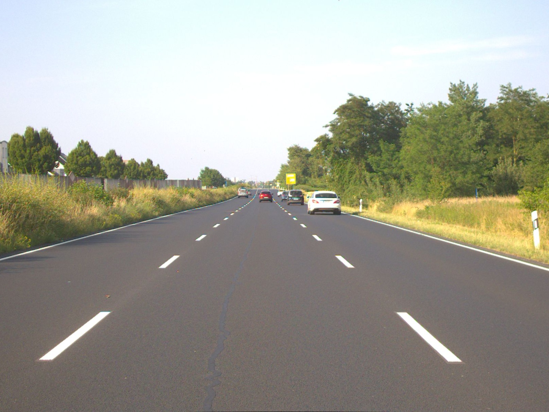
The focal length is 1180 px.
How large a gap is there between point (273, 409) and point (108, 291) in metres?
9.56

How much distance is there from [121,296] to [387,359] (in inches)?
263

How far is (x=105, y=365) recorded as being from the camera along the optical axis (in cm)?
1016

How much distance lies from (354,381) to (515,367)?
1.57 meters

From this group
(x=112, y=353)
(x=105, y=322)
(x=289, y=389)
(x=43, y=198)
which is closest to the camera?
(x=289, y=389)

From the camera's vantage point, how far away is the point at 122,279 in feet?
63.2

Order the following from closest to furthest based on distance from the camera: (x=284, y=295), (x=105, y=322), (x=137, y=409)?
(x=137, y=409), (x=105, y=322), (x=284, y=295)

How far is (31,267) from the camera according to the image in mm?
22071

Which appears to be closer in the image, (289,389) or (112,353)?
(289,389)

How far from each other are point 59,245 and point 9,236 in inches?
69.5

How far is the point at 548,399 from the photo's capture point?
8587 mm

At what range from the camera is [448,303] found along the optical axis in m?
15.6

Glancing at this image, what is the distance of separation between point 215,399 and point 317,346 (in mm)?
3202

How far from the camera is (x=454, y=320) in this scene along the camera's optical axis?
1362cm

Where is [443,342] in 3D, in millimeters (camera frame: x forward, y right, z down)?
(11679, 1675, 1345)

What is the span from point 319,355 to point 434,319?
10.7ft

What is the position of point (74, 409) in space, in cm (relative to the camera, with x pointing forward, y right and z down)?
(801, -136, 138)

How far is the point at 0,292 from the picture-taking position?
17.0 meters

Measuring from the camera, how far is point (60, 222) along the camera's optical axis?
34.5 m

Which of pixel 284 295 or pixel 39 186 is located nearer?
pixel 284 295

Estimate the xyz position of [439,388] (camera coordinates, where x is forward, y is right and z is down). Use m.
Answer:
(8.92, 1.25, 1.37)

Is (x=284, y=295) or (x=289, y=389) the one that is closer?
(x=289, y=389)

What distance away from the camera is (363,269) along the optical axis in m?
21.8
